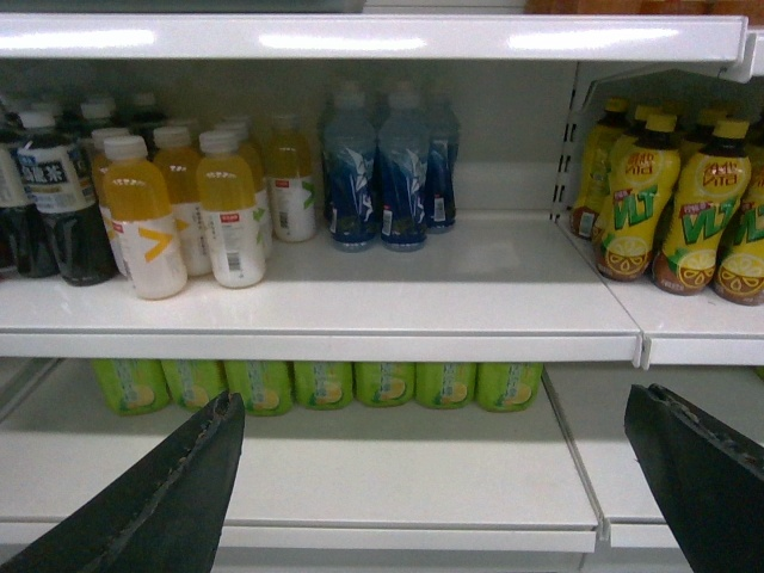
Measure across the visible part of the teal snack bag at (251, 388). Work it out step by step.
Actual span: about 9.4 cm
Opposite edges: (229, 388), (291, 388)
Apparent span = 291 - 229 = 62 px
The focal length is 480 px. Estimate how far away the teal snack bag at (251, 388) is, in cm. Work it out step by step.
Depth = focal length * actual span / apparent span = 480 * 9.4 / 62 = 72.8 cm
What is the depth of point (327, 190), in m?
0.689
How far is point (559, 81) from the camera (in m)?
0.707
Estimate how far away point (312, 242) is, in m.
0.719
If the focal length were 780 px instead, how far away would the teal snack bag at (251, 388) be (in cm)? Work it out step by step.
Depth = focal length * actual span / apparent span = 780 * 9.4 / 62 = 118.3 cm
